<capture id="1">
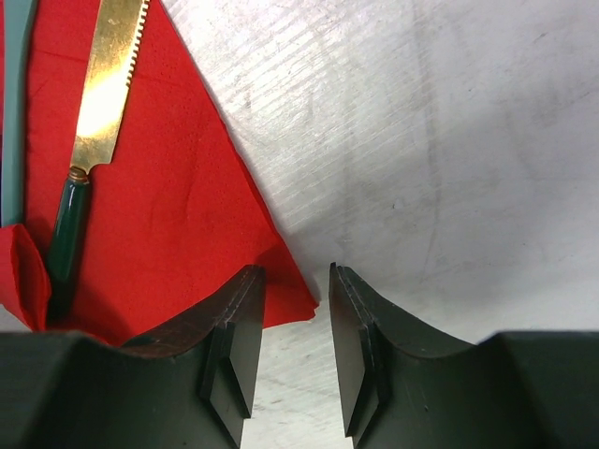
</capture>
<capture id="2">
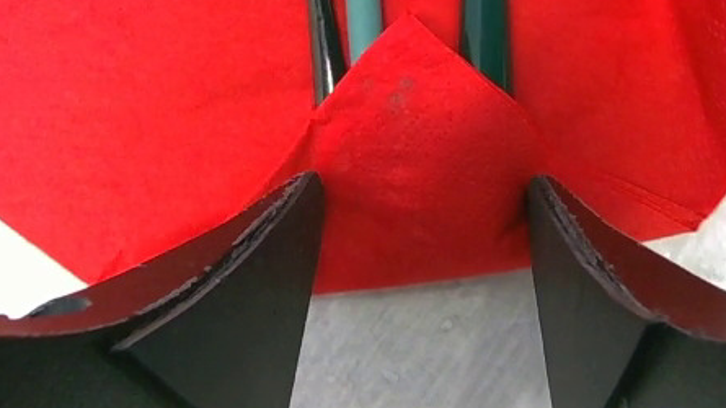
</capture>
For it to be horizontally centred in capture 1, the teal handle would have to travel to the right.
